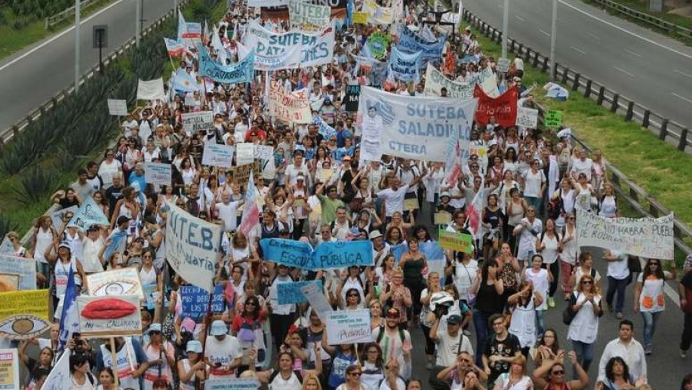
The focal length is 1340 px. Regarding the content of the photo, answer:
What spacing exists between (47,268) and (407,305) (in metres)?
5.07

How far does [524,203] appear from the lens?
1928 centimetres

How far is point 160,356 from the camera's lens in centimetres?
1339

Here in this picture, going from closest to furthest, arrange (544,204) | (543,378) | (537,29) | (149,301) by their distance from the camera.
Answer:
(543,378), (149,301), (544,204), (537,29)

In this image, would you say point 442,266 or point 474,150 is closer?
point 442,266

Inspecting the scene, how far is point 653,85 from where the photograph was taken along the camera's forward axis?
43.5m

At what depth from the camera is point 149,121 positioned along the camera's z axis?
26200mm

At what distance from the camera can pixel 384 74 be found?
3261 cm

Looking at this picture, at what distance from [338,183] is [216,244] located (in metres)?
7.01

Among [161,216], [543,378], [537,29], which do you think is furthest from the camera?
[537,29]

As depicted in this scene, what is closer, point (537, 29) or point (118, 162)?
point (118, 162)

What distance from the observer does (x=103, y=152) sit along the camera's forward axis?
29954 millimetres

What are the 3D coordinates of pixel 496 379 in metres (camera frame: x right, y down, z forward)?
(1.48, 1.82, 13.20)

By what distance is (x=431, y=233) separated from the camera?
21.8 meters

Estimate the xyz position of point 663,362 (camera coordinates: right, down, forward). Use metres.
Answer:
(3.82, 2.02, 16.15)

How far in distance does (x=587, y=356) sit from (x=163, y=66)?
2951 centimetres

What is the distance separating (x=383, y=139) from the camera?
19.5 metres

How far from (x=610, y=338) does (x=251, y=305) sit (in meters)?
4.94

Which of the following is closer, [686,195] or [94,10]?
[686,195]

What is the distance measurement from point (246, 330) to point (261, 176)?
6.60m

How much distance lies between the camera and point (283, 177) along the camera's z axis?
22.0 m

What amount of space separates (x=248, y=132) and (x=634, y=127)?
1229cm

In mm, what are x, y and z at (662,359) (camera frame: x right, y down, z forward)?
(3829, 1992, 16260)
